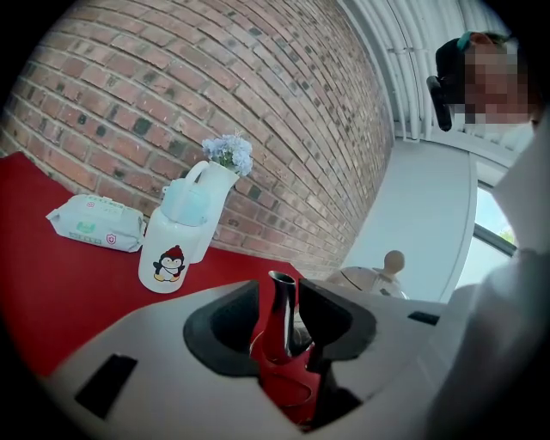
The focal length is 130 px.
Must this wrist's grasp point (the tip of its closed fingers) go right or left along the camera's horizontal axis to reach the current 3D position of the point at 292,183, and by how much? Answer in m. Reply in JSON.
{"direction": "right", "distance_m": 0.053}

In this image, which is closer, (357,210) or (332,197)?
(332,197)

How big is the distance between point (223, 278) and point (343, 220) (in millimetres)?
884

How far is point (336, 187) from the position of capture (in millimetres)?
704

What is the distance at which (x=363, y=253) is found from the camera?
118.9 centimetres

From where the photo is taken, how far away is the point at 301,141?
17.98 inches

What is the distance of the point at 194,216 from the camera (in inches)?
6.52

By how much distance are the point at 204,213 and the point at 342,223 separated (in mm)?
958

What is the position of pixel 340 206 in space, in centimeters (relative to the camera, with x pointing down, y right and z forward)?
(-7.3, 41.9, 81.0)

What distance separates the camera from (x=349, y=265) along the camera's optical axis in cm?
124.6

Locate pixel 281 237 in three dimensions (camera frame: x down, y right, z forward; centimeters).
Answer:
(9.1, 1.8, 58.3)

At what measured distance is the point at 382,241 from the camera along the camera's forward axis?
43.31 inches

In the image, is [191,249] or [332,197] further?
[332,197]

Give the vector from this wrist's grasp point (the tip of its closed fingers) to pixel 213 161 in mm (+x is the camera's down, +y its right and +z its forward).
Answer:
(-169, -141, 132)

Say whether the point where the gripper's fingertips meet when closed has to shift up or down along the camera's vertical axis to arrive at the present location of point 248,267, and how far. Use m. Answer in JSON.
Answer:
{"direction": "down", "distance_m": 0.117}

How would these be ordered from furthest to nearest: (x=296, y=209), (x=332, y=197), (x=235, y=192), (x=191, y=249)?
(x=332, y=197), (x=296, y=209), (x=235, y=192), (x=191, y=249)

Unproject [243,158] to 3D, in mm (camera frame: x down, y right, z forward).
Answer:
(-122, -70, 250)

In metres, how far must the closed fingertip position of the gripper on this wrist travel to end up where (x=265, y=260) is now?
0.46

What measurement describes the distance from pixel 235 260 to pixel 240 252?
6.9 cm

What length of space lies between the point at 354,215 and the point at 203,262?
1.12 meters

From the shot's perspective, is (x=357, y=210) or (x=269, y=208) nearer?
(x=269, y=208)

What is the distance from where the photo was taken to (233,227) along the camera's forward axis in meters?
0.43

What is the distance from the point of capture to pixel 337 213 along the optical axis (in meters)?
0.82

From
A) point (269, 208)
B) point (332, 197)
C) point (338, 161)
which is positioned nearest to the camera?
point (269, 208)

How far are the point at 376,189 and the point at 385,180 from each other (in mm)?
247

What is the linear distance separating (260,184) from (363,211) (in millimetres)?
1126

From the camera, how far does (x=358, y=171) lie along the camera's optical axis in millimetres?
809
